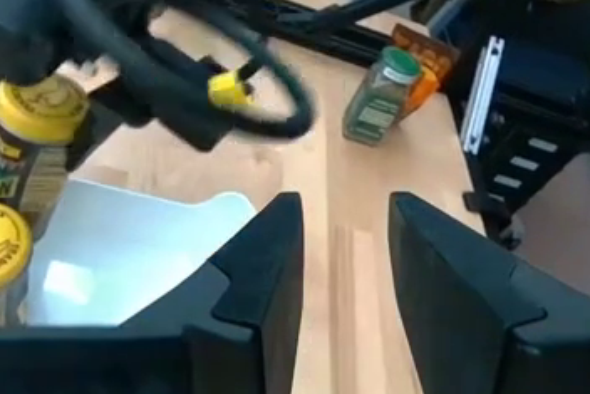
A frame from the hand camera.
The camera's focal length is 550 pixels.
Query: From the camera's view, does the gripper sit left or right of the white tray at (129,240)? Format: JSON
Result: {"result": "right"}
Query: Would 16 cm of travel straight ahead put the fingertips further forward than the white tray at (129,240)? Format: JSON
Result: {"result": false}
